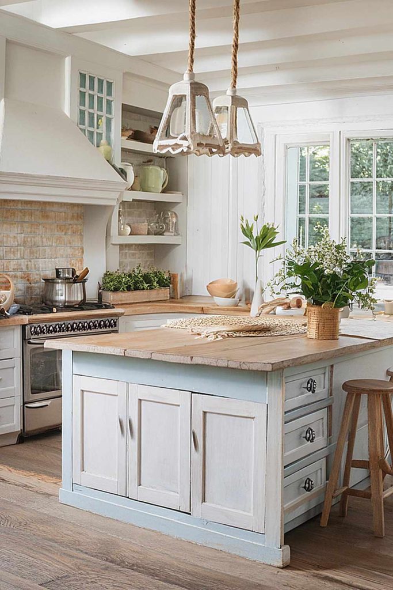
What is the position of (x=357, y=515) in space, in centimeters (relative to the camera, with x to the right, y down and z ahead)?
(88, 120, 412)

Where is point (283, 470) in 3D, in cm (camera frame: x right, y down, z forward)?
(41, 83, 358)

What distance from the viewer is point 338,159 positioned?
7145 mm

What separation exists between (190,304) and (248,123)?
125 inches

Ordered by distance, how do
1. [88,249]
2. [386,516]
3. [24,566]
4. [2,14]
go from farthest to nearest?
[88,249] > [2,14] > [386,516] > [24,566]

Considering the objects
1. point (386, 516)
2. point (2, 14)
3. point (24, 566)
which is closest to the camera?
point (24, 566)

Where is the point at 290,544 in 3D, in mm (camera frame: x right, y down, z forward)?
(461, 1216, 3697)

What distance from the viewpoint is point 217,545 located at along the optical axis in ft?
11.9

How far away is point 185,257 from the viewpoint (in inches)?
308

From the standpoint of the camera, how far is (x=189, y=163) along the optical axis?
25.4 feet

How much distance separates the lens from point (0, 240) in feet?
19.5

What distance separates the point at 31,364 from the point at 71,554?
224cm

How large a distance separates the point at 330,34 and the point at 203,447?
3.23 m

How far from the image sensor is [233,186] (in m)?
7.60

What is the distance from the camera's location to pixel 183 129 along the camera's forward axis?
3.61 m

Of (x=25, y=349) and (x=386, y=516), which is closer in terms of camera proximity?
(x=386, y=516)

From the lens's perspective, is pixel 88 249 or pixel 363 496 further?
pixel 88 249

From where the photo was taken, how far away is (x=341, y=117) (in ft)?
23.3

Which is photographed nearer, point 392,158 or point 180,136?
point 180,136

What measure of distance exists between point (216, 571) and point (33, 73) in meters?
4.10

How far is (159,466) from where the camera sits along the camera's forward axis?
152 inches

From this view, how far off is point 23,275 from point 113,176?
1085 millimetres

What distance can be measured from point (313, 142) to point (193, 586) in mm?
5112
